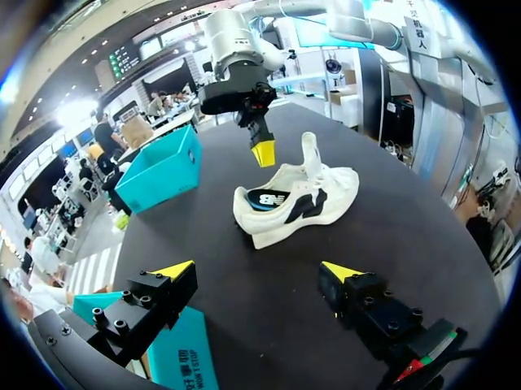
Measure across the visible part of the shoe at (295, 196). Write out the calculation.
Real size ≈ 20.4 cm
Endpoints: (249, 234), (330, 168)
Size in pixels = √((330 − 249)² + (234 − 168)²) = 104 px
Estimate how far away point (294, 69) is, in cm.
389.2
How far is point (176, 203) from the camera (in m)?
0.528
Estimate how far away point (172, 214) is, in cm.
49.0
